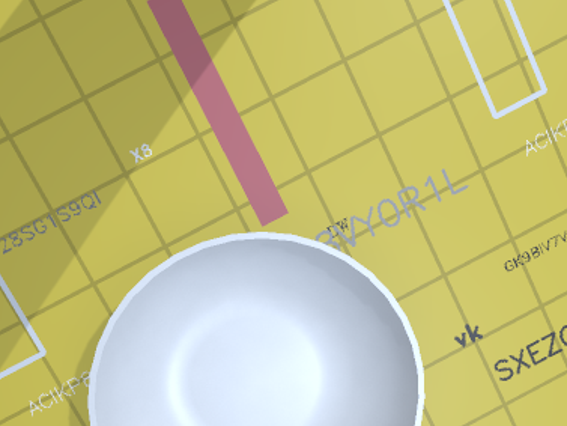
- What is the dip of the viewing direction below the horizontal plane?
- approximately 82 deg
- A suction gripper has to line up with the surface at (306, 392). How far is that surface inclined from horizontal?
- approximately 0 deg
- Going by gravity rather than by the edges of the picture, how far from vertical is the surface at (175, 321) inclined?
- approximately 60 deg
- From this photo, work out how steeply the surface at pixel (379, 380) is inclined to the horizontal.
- approximately 41 deg
